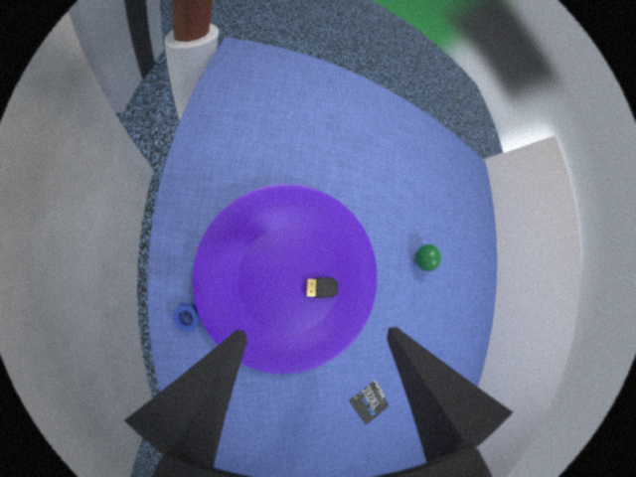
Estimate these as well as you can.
Depth of the ball near (428, 257) from the viewer, in mm?
276
Given 120 mm, is the card near (369, 402) nearer the camera than that?
No
For this image, is the camera closer to the nut near (181, 321) or not, when compared with the plug near (322, 287)?
Yes
What's the range from the camera to the surface at (263, 298), in mm?
210
Need depth of the plate near (273, 272) from the camera. Give it in mm.
218
